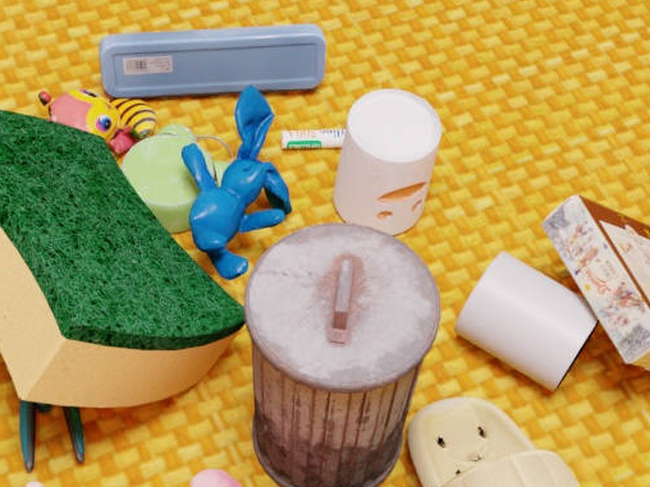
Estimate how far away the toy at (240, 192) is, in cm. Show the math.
Edge pixels: (252, 87), (227, 279)
Real span ≈ 16.1 cm
Apparent span = √((252 − 227)² + (279 − 87)²) = 194 px
Focal length ≈ 1170 px
Depth = focal length × real span / apparent span = 1170 × 16.1 / 194 = 97.1 cm
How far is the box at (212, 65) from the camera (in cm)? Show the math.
Edge pixels: (101, 67), (326, 55)
Real span ≈ 21.0 cm
Apparent span = √((326 − 101)² + (67 − 55)²) = 225 px
Depth = focal length × real span / apparent span = 1170 × 21.0 / 225 = 109.2 cm
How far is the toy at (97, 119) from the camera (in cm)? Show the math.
Edge pixels: (43, 89), (138, 142)
Real span ≈ 9.6 cm
Apparent span = √((138 − 43)² + (142 − 89)²) = 109 px
Depth = focal length × real span / apparent span = 1170 × 9.6 / 109 = 103.0 cm
